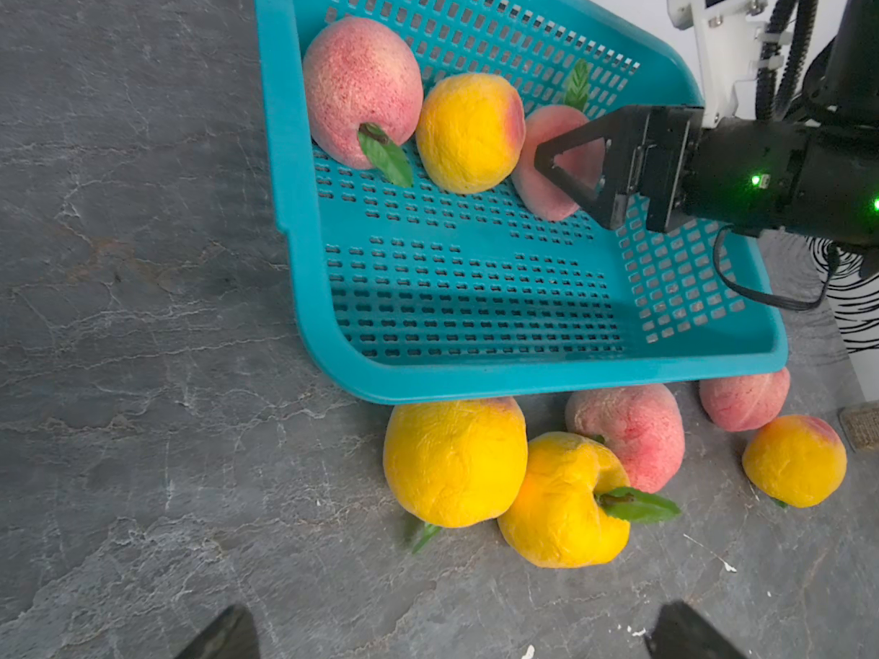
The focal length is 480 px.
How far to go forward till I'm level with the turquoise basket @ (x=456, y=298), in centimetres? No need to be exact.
roughly 25 cm
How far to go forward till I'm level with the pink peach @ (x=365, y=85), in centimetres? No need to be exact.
roughly 23 cm
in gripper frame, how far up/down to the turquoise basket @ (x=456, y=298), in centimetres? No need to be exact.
3 cm down
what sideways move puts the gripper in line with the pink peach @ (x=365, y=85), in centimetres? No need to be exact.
5 cm left
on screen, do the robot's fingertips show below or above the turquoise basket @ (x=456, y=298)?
below
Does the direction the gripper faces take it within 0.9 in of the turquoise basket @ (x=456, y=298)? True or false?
false
